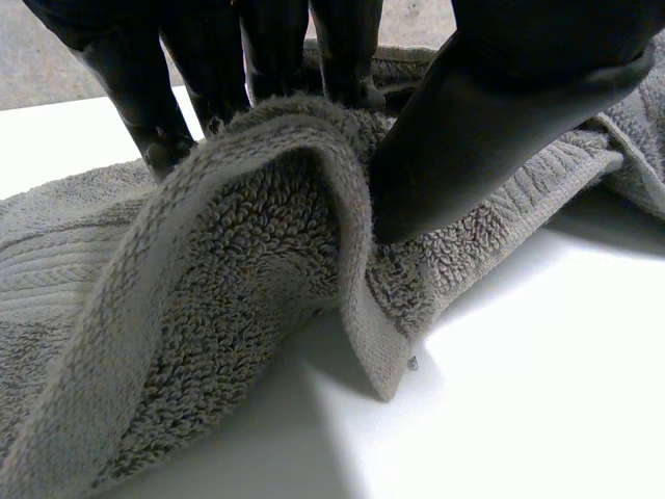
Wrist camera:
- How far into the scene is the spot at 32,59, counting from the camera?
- 21.5 inches.
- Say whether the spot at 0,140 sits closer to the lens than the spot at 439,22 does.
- Yes.
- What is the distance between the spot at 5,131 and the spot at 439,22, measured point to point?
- 26.6 inches.
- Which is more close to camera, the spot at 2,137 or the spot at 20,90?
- The spot at 2,137.
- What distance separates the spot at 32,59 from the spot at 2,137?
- 7.0 inches.
